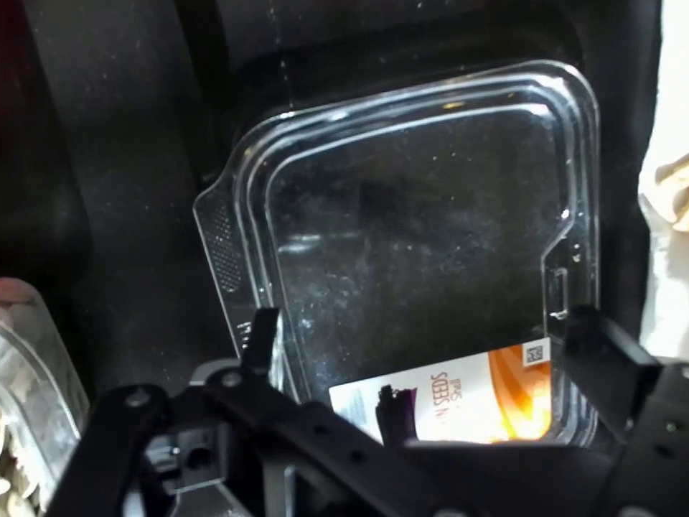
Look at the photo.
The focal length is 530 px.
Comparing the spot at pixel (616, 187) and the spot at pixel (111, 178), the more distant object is the spot at pixel (616, 187).
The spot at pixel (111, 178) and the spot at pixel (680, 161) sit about 198mm from each other.
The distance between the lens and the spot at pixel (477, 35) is 168mm.
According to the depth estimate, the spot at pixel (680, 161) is 197mm from the camera.
